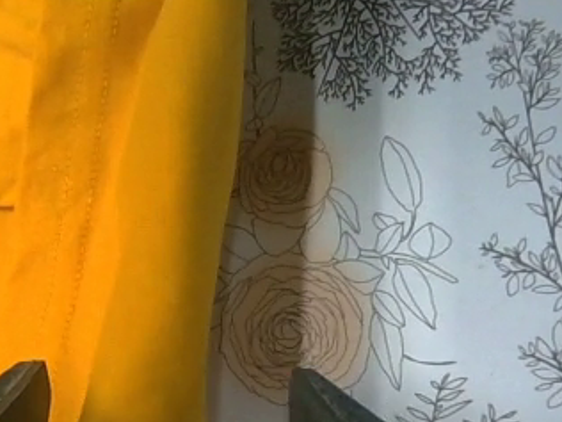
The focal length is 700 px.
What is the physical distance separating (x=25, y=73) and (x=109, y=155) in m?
0.046

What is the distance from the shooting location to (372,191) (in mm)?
188

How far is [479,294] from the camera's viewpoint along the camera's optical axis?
177 mm

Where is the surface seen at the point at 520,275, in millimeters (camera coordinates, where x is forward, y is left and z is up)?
(176, -56, -16)

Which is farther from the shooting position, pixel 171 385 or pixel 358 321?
pixel 358 321

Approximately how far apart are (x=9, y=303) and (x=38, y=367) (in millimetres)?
72

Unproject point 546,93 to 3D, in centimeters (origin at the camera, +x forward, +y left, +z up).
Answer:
(18.3, -6.3, 2.7)

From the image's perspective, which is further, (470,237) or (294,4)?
(294,4)

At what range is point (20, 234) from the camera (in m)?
0.201

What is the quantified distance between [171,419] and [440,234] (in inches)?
3.21

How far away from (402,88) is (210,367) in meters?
0.089

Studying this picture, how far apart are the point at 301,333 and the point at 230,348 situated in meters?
0.020

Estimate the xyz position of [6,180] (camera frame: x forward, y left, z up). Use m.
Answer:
(0.206, 0.084, 0.010)

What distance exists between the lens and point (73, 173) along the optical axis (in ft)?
0.641

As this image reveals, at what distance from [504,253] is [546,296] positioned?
14 mm

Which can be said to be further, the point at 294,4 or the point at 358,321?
the point at 294,4

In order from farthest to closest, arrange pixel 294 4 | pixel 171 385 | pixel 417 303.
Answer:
pixel 294 4 → pixel 417 303 → pixel 171 385

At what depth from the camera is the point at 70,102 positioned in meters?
0.195

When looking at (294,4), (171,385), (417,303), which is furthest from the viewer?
(294,4)

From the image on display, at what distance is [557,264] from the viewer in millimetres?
175

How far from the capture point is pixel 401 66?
0.193 meters

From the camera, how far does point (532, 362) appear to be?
171mm

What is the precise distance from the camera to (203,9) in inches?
6.30
